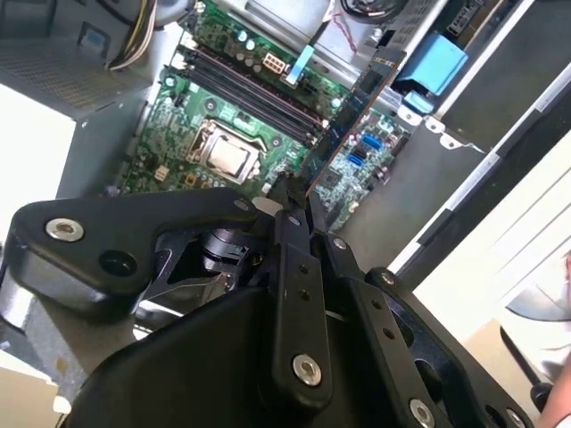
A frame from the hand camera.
Of the spot at <192, 322> and the spot at <326, 114>, the lower depth value goes to the spot at <192, 322>.
The segment joining the spot at <125, 179> and the spot at <384, 138> has a length of 0.29 meters.
Of the two, the spot at <125, 179> and the spot at <88, 345>, the one nearest the camera is the spot at <88, 345>.
Between the spot at <301, 371> and the spot at <410, 218>, the more distant from the lens is the spot at <410, 218>.
